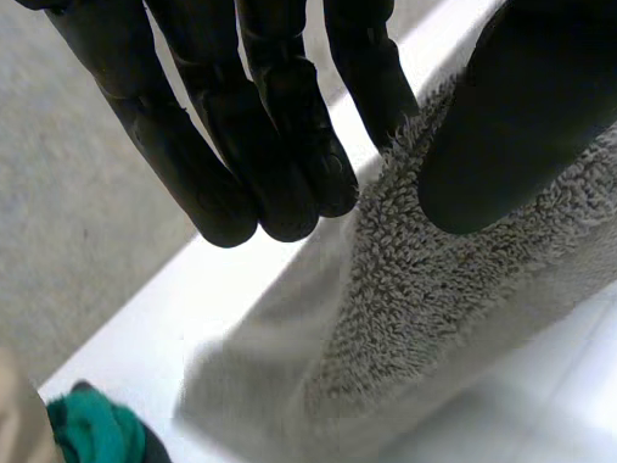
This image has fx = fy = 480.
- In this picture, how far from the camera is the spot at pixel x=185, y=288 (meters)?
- 0.576 m or so.
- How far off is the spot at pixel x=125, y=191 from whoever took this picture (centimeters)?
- Roughly 63.3 cm.
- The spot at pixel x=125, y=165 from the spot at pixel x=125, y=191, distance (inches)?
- Just about 1.3 in.
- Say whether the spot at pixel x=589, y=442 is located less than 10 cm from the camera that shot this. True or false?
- false
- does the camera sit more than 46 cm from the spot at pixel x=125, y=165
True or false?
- true
